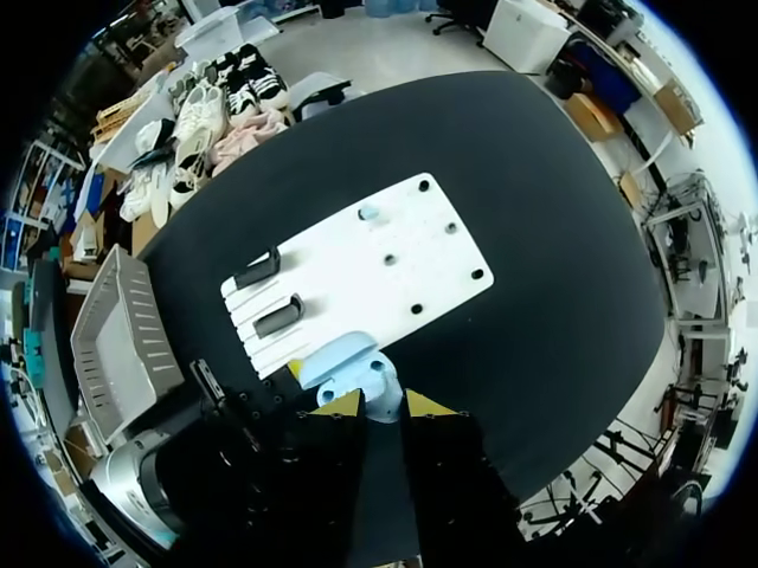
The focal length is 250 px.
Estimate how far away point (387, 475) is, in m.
0.26
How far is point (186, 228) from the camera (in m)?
0.28
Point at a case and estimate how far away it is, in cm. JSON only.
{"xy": [353, 373], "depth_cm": 13.3}
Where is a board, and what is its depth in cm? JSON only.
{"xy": [357, 266], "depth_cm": 27.0}
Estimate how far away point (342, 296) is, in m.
0.27
